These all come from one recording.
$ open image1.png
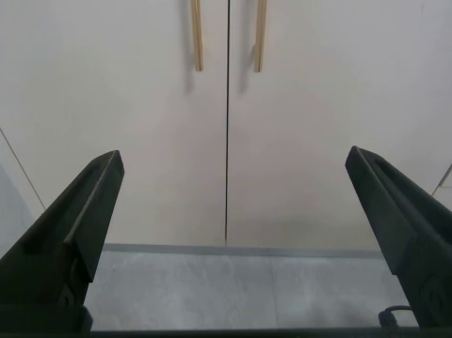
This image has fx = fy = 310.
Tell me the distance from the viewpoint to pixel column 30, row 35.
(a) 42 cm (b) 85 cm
(a) 42 cm
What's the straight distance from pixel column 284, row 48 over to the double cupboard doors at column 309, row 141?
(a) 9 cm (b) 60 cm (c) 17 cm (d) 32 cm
(c) 17 cm
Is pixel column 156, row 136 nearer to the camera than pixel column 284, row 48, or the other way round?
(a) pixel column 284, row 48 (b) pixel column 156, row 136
(a) pixel column 284, row 48
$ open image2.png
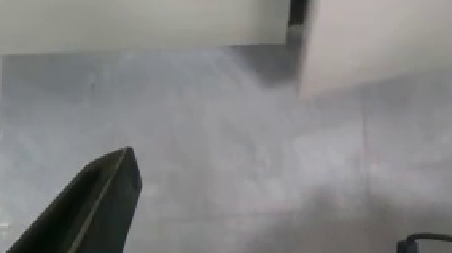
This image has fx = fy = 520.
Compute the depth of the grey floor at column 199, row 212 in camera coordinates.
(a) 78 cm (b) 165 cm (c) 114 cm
(a) 78 cm
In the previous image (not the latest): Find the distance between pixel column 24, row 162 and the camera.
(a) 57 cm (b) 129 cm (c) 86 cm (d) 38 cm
(a) 57 cm
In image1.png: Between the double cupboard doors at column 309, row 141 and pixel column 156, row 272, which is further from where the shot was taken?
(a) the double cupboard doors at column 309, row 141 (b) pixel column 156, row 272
(b) pixel column 156, row 272
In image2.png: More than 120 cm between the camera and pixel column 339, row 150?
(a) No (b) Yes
(a) No
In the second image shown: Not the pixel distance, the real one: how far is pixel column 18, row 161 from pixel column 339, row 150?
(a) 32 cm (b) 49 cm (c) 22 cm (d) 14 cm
(b) 49 cm
